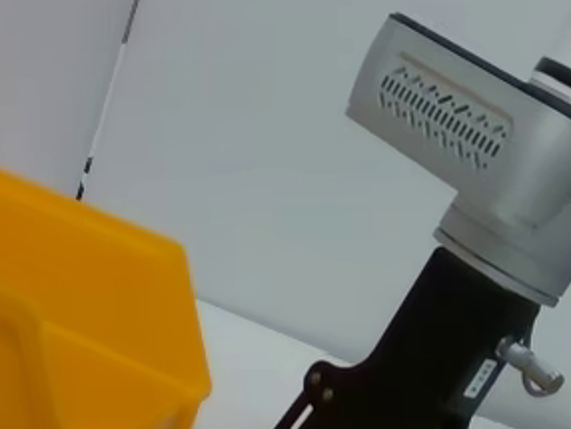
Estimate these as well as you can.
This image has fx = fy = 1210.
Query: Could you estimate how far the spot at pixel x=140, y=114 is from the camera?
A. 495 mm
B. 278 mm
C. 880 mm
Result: C
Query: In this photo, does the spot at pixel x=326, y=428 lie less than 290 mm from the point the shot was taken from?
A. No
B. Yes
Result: A
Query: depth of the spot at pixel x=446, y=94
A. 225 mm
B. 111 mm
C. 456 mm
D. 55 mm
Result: C
